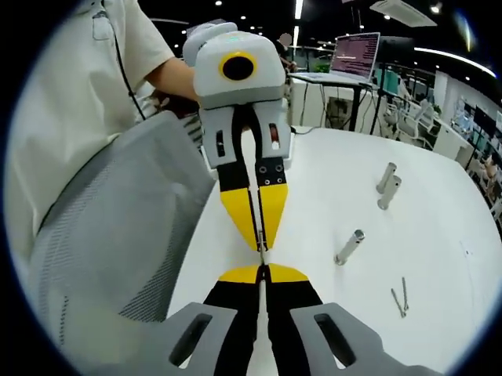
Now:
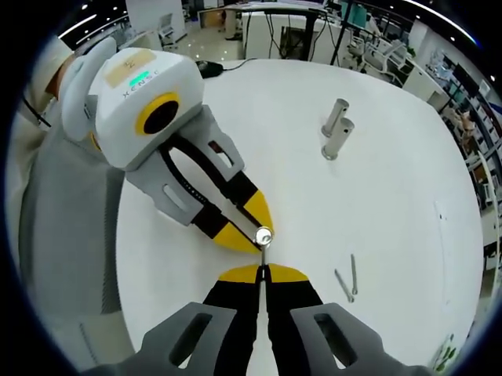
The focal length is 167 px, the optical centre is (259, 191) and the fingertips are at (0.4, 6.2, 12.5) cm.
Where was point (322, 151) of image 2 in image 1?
[378, 203]
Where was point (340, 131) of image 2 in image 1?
[392, 185]
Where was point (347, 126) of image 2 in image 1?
[397, 181]
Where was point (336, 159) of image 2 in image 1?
[388, 208]
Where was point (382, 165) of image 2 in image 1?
[420, 214]
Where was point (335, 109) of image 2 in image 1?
[387, 171]
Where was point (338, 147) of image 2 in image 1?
[390, 198]
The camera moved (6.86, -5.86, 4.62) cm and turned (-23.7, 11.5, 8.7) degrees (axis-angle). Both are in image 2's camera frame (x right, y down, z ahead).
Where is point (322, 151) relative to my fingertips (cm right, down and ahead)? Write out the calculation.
In image 1: (378, 203)
Lens distortion: too large to triangulate
Depth ≈ 22.6 cm
Right of the camera ≈ 9.3 cm
Down from the camera ≈ -5.9 cm
Offset = (right, down, depth) - fingertips = (9.3, -5.9, 22.6) - (0.4, 6.2, 12.5) = (8.9, -12.1, 10.1) cm
Between the fingers? no
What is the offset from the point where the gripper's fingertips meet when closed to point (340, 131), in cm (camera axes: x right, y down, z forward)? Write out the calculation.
In image 1: (392, 185)
Lens distortion: noticeable, but triangulation still works here
Without the rotation = (392, 185) rotated by (23.7, -11.5, -8.7) degrees = (349, 98)
Shift in y = 98 - 131 = -33 px
Pixels from centre = 98 - 191 = -93 px
Depth = (focal length × move down - pixels from centre × move ahead) / shift = (167 × (-5.86) - (-93) × 4.62) / (-33) = (-978.62 - (-429.66)) / (-33) = -548.96 / (-33) = 16.6 cm
Right of the camera ≈ 9.4 cm
Down from the camera ≈ -7.0 cm
Offset = (right, down, depth) - fingertips = (9.4, -7.0, 16.6) - (0.4, 6.2, 12.5) = (9.0, -13.2, 4.1) cm
Between the fingers? no
